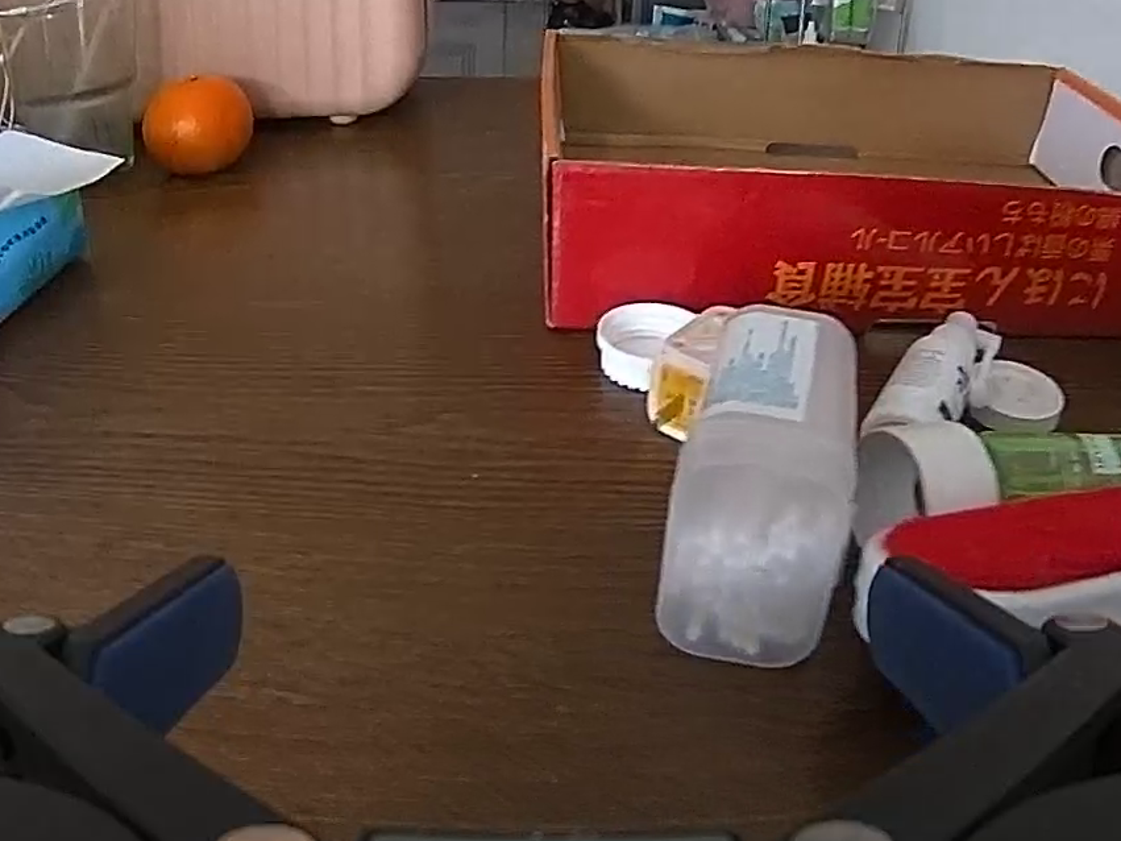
When passing the white bottle located at (765,477) over to the white cap located at (1014,400), does the object travel leftward in the photo?
No.
If I add a logo on one half, which half keeps it off the white bottle located at (765,477), right or left?
Left.
By the rule that equal-sized things look smaller with distance, which of two equal-sized objects at these positions would seem smallest, the white bottle located at (765,477) or the white cap located at (1014,400)?
The white cap.
